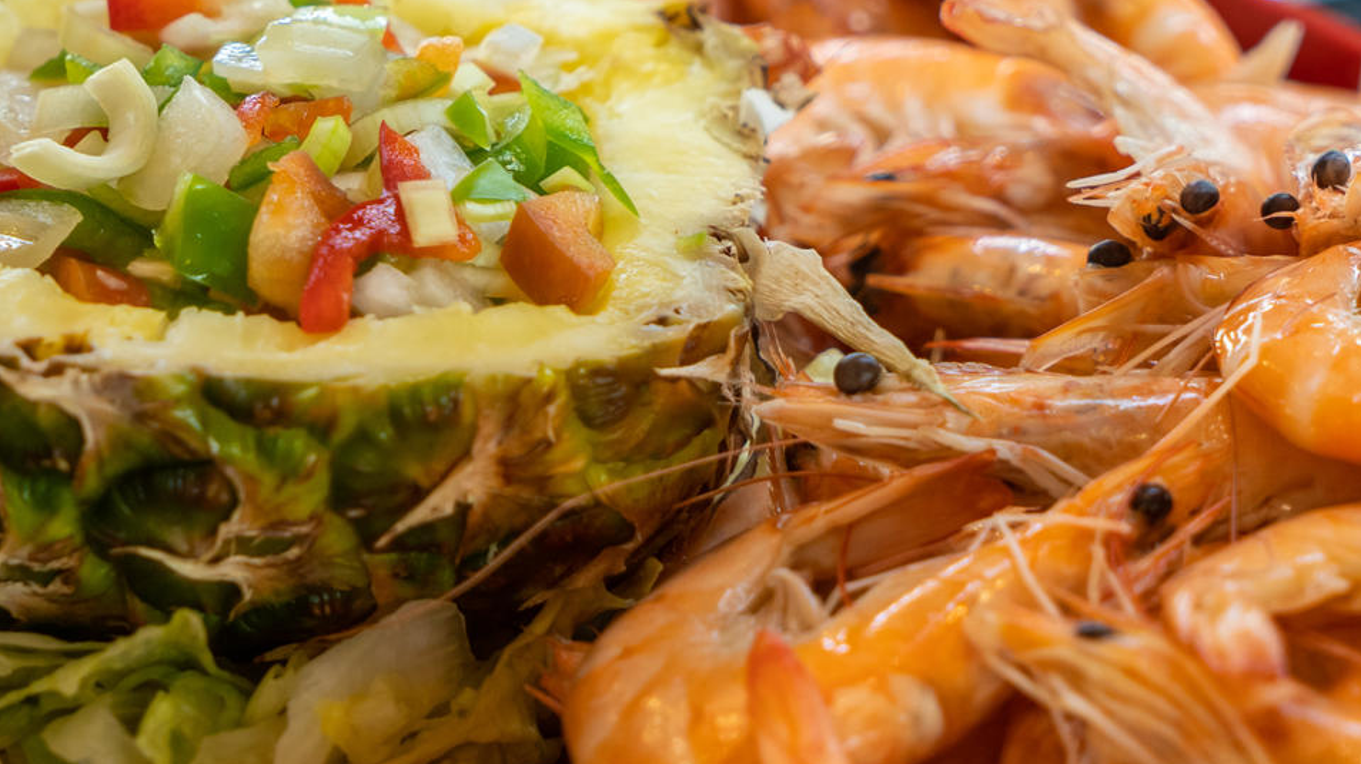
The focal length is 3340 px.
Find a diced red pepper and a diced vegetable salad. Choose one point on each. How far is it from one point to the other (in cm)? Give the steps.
Diced red pepper: at (361, 250), depth ≈ 37.1 cm
Diced vegetable salad: at (284, 157), depth ≈ 37.8 cm
Difference in the image plane ≈ 1.4 cm
Depth difference = 37.8 - 37.1 = 0.7 cm
Total distance = √(difference in the image plane² + depth difference²) = √(1.4² + 0.7²) = 1.6 cm
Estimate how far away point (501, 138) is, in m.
0.392
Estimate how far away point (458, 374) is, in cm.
35.9
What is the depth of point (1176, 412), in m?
0.380
